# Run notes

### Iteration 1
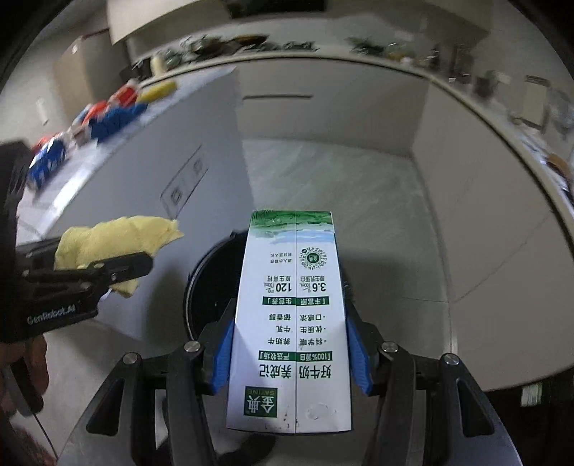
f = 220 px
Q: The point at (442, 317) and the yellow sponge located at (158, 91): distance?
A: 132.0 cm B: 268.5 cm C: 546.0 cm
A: A
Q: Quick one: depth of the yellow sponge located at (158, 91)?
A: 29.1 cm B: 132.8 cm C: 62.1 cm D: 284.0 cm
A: A
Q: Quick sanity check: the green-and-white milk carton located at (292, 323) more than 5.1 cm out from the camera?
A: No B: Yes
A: B
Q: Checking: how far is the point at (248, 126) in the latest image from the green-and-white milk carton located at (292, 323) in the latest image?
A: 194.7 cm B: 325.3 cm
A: A

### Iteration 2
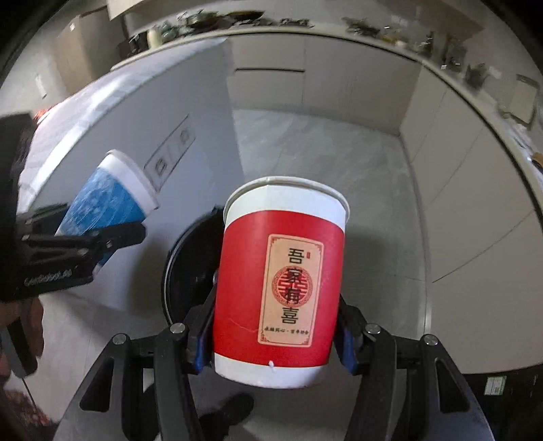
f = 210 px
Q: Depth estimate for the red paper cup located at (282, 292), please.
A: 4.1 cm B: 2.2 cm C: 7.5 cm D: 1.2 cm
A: C
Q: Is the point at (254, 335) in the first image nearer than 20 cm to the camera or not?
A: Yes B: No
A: A
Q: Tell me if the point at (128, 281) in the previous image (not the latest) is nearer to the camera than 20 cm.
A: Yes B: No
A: A
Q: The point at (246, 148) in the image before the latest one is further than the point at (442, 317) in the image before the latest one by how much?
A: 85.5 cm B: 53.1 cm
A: A
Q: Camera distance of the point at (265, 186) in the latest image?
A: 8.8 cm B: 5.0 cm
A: A
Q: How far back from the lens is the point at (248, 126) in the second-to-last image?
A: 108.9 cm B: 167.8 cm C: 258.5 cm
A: B
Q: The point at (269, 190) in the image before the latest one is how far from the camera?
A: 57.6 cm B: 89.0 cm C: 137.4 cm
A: C
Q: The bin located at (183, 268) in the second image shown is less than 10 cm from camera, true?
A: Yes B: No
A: B
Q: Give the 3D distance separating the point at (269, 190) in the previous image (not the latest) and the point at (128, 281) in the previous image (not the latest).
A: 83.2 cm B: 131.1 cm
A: B
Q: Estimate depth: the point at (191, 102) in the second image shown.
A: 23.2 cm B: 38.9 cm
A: B
